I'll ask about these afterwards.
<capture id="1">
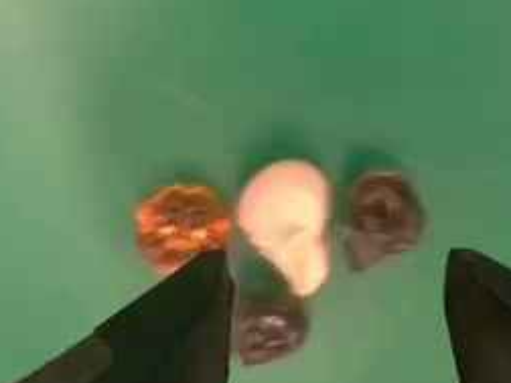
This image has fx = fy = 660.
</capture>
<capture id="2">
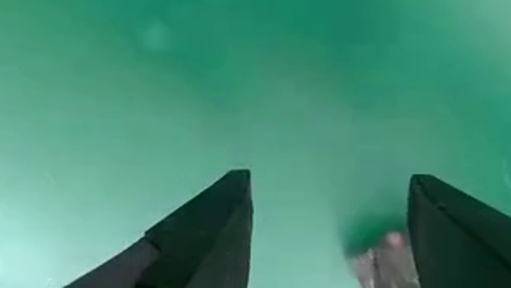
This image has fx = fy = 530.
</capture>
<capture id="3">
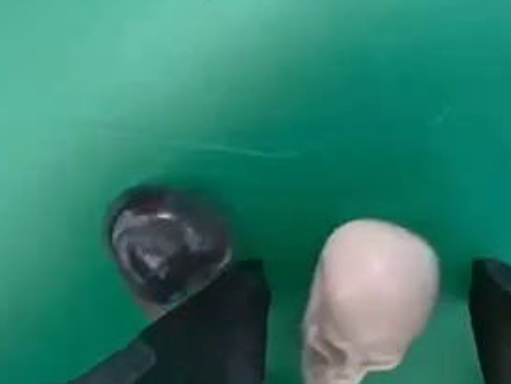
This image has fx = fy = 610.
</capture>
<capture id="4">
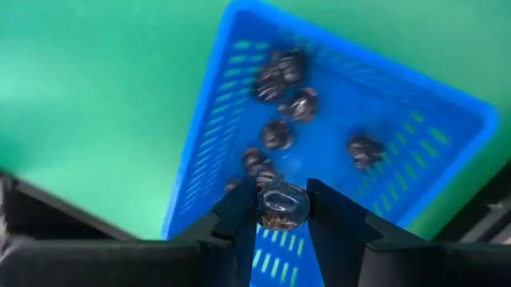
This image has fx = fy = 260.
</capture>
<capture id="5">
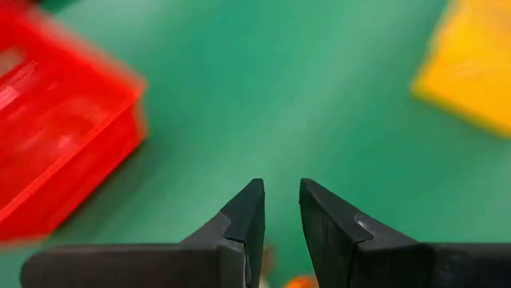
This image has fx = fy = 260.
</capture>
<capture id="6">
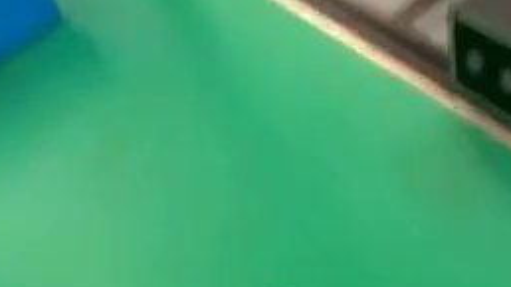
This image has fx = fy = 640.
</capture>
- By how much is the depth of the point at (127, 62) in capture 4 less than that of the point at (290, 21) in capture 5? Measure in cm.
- 6.2cm
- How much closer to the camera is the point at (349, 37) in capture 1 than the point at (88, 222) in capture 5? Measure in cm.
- 3.8cm
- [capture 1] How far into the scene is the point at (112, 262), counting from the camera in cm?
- 14.3cm
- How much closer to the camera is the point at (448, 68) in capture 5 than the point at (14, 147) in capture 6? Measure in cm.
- 19.6cm
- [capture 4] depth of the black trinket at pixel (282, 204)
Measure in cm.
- 9.0cm
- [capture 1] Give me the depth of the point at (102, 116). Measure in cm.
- 13.4cm
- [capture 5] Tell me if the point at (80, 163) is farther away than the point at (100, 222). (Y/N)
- N
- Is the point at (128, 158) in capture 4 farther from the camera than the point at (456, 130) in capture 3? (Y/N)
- Y
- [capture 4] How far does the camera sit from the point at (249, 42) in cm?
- 13.4cm
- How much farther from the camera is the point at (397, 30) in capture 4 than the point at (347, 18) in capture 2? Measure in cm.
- 2.5cm
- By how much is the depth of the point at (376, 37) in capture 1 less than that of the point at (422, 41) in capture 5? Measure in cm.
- 12.5cm
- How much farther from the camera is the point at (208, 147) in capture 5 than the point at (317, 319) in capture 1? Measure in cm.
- 4.8cm
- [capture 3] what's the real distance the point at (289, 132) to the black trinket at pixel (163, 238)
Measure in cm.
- 2.7cm
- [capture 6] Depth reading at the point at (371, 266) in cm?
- 24.0cm
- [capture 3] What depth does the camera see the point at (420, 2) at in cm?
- 9.5cm
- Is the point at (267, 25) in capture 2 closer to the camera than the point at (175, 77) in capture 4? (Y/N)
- Y
